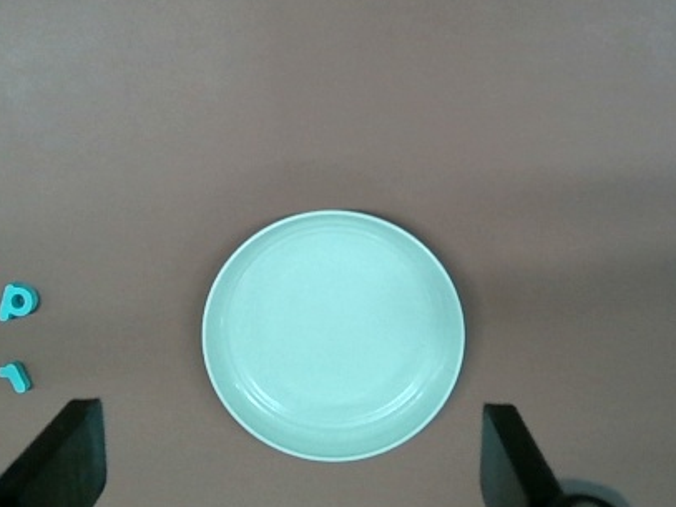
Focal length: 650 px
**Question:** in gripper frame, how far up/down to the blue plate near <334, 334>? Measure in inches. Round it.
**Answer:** 4 down

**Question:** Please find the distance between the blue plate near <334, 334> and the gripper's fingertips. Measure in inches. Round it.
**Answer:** 14

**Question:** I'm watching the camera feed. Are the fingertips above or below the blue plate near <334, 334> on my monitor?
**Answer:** below

